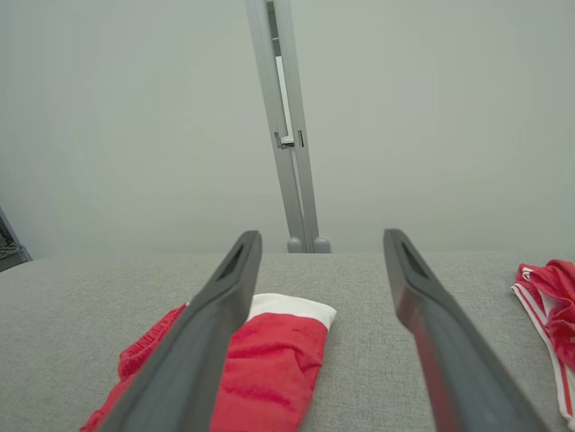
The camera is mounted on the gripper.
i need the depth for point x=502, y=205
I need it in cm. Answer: 59.8 centimetres
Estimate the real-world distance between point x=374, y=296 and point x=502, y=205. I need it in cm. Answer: 44.4 centimetres
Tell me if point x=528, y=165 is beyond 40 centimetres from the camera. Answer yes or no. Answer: yes
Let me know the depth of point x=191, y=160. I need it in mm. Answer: 764 millimetres
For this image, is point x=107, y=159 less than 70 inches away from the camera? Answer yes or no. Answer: yes
